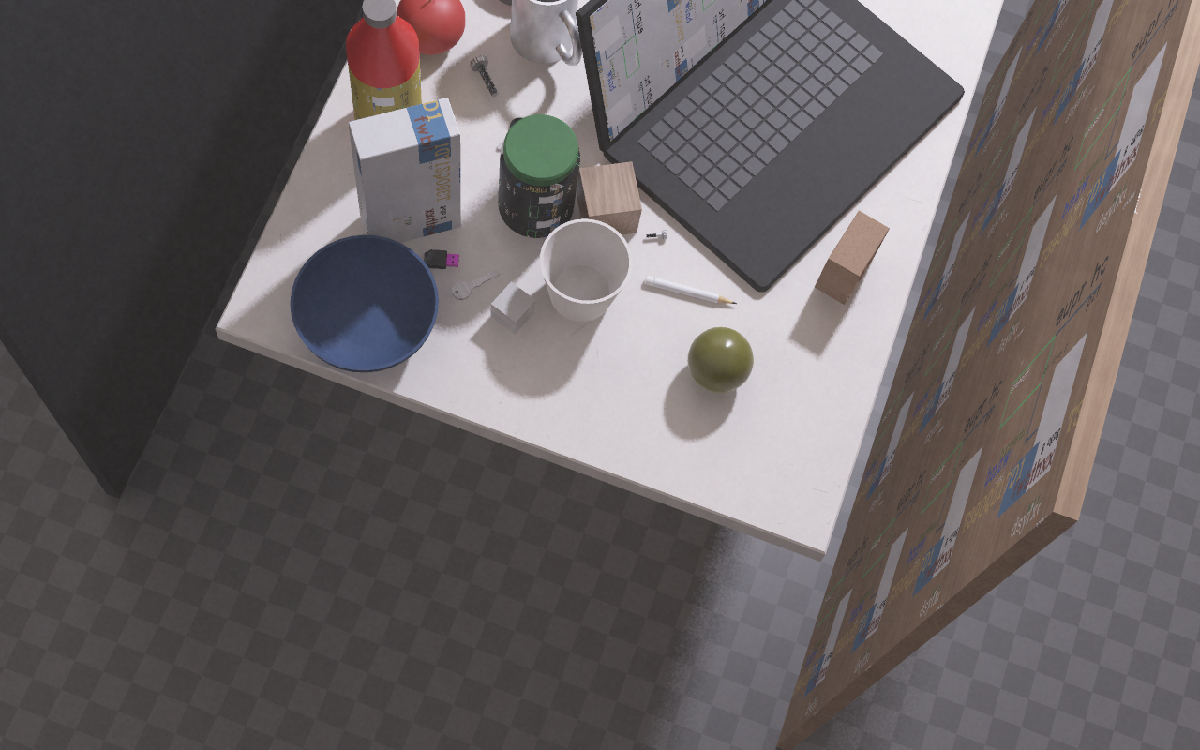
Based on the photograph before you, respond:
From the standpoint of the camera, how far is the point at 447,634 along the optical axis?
2.43 meters

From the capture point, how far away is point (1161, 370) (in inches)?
104.97

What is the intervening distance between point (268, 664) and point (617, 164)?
1080 millimetres

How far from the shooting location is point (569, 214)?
1669mm

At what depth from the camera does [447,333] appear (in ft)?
5.38

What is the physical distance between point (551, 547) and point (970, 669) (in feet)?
2.10

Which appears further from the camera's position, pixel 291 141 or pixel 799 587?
pixel 291 141

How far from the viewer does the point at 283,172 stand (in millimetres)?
2673

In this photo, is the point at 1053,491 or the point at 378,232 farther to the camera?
the point at 378,232

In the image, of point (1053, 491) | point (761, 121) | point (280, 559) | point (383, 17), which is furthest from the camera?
point (280, 559)

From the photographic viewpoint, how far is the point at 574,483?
2.53 m

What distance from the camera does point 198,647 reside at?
2.40m

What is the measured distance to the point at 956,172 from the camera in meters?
2.77

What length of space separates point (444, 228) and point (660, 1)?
30.6 centimetres

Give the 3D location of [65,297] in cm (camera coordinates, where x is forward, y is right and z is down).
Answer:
(198.9, -63.2, -9.1)

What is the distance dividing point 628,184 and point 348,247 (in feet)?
0.92

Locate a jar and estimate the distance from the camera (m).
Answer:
[538, 175], 1.568 m

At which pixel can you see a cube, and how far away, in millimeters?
(513, 307), 1623 millimeters

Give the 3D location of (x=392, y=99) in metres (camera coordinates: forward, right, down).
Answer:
(1.608, -0.198, -0.263)
